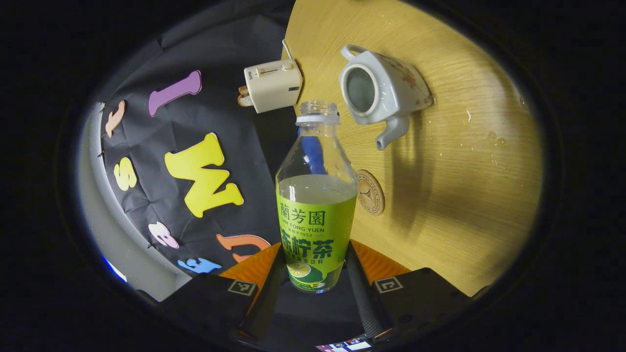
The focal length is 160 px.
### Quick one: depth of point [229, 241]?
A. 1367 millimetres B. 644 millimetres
B

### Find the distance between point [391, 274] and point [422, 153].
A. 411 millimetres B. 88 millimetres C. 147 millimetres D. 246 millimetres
C

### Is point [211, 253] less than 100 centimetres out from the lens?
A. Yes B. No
A

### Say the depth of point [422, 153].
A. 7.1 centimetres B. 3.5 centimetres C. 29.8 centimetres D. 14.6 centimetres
D

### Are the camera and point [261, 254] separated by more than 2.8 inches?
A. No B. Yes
B

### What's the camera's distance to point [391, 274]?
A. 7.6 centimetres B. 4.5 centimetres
A

